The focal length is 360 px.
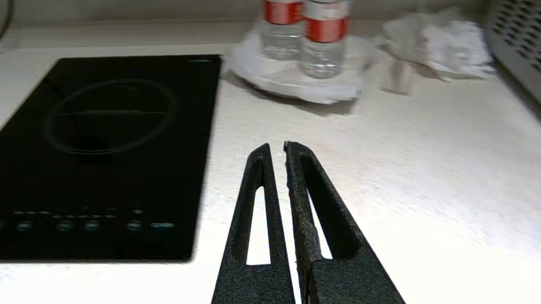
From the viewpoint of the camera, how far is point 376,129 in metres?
0.51

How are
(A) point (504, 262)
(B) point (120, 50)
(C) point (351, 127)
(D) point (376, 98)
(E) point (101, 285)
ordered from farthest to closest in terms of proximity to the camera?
(B) point (120, 50) > (D) point (376, 98) > (C) point (351, 127) > (A) point (504, 262) > (E) point (101, 285)

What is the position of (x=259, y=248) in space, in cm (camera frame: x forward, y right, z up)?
(35.0, -1.2, -9.6)

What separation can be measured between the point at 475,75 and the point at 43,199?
2.156ft

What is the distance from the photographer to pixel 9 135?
1.612ft

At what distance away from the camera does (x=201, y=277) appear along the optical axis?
34.0 centimetres

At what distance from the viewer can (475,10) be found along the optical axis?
0.70 metres

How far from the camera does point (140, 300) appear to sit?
12.66 inches

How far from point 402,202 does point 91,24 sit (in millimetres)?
649

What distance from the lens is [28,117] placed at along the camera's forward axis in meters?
0.52

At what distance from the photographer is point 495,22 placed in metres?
0.62

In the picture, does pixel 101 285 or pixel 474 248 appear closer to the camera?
pixel 101 285

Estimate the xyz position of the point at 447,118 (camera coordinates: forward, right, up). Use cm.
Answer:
(53.3, 25.4, 4.8)

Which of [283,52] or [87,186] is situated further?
[283,52]

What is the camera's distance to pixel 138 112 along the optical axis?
1.745 ft

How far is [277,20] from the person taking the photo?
1.829ft

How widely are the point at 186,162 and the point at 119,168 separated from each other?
8.5 cm

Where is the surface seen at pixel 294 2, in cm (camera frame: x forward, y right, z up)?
(54.1, 3.3, 22.1)

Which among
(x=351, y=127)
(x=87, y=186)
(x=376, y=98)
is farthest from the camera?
(x=376, y=98)

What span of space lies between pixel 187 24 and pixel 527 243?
630 mm

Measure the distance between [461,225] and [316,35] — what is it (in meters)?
0.30

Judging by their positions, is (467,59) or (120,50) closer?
(467,59)

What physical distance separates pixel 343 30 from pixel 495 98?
268mm
